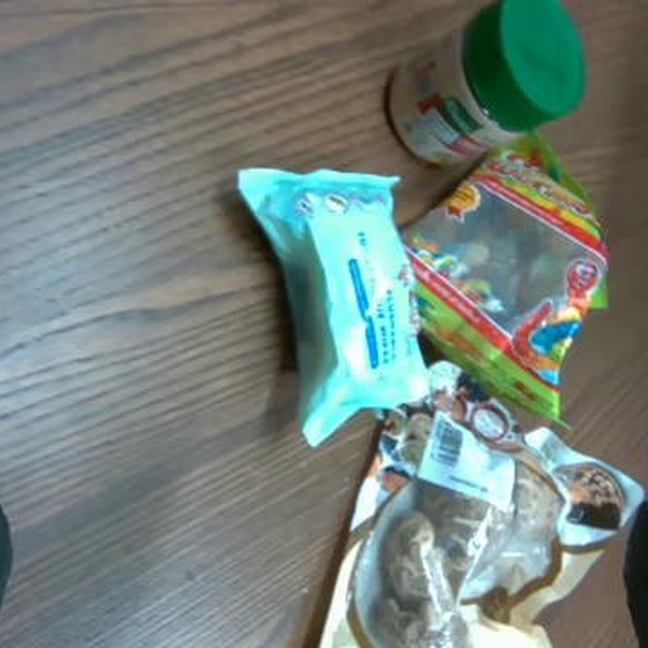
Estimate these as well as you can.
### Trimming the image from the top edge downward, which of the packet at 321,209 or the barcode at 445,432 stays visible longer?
the barcode

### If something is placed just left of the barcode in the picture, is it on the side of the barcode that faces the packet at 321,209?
yes

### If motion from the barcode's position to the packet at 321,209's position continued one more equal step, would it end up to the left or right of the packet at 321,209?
left

